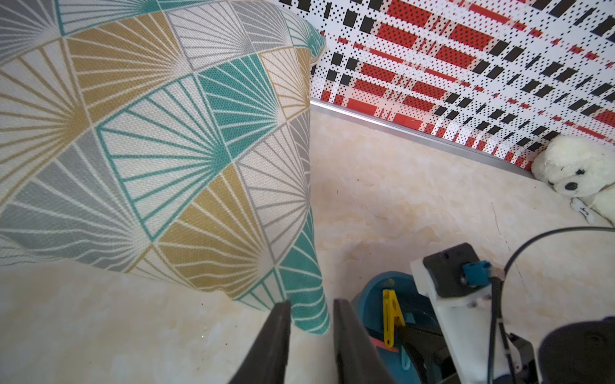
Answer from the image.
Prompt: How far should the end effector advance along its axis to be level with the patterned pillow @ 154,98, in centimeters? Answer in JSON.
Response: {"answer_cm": 9.6}

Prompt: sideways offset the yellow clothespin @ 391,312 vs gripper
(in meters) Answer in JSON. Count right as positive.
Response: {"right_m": 0.098}

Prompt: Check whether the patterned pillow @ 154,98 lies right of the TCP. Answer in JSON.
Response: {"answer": false}

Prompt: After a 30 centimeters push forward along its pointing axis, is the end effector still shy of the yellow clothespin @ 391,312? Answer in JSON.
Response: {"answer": false}

